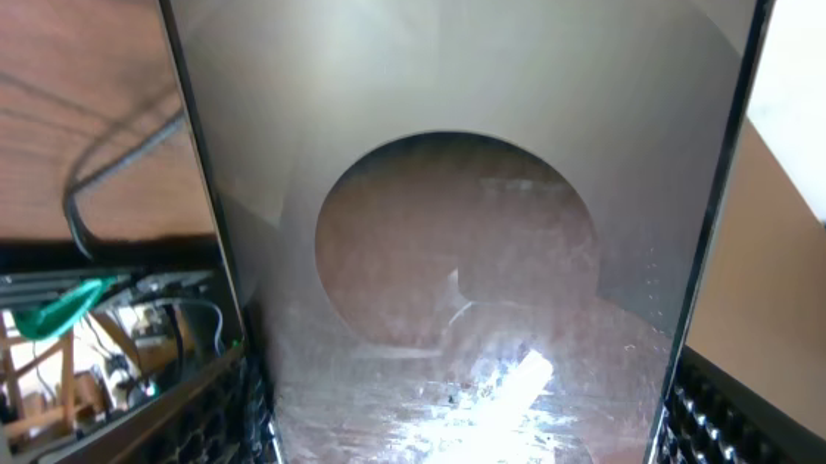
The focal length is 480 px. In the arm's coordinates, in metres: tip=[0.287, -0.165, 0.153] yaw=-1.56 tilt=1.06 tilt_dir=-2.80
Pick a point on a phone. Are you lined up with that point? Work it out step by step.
Phone: pixel (466, 93)
Spot straight below the gripper: (470, 368)
Gap right in the image ~ 0.021 m
Gap up in the image ~ 0.035 m
Image right, in the arm's axes = (cos(yaw), sin(yaw)) = (cos(-1.56), sin(-1.56)) = (0.011, -1.000)
Image up, in the arm's axes = (-sin(yaw), cos(yaw)) = (1.000, 0.011)
Move = gap right * image right + gap up * image up = 0.021 * (0.011, -1.000) + 0.035 * (1.000, 0.011) = (0.035, -0.021) m
New position = tip + move = (0.287, -0.165) + (0.035, -0.021) = (0.322, -0.186) m
Length of the move = sqrt(0.035**2 + (-0.021)**2) = 0.041 m
Lined up (within 0.02 m)? 0.041 >= 0.02, so no
